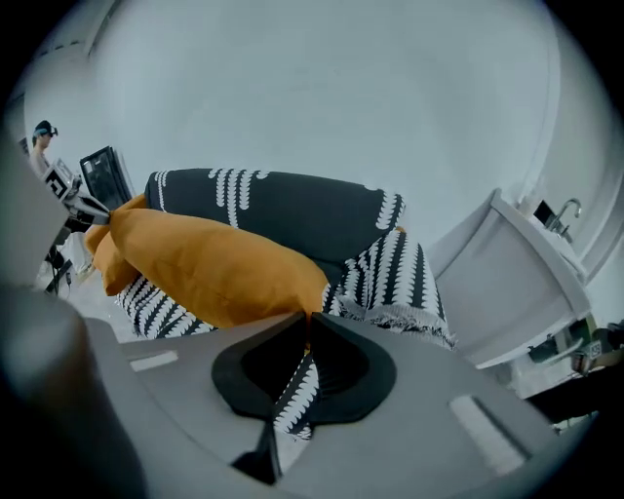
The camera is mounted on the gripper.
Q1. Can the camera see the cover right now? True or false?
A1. true

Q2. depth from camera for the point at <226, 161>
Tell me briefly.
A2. 0.551 metres.

